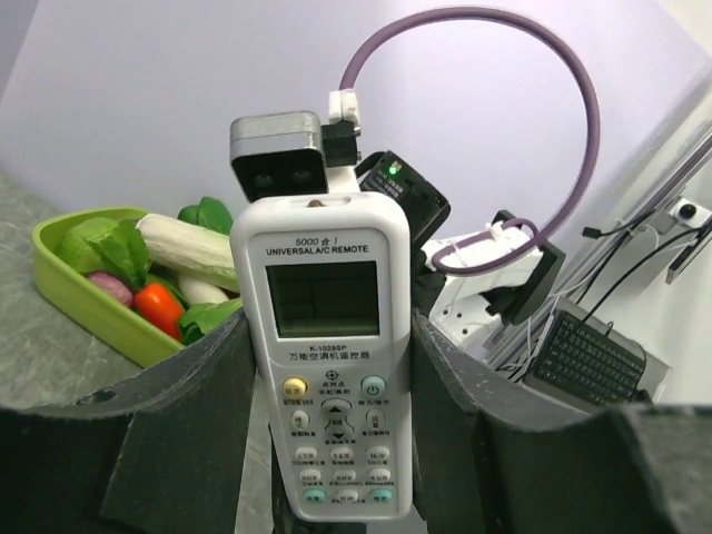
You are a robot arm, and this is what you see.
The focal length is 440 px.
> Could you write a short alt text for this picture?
A gripper holds a white universal A/C remote in front of a robot arm and a green basket of vegetables.
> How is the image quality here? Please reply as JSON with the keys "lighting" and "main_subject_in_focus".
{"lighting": "bright", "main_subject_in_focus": true}
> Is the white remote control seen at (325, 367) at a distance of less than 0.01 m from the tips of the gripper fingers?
No
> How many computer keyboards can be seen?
One keyboard
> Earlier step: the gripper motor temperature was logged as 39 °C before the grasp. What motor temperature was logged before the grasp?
39 °C
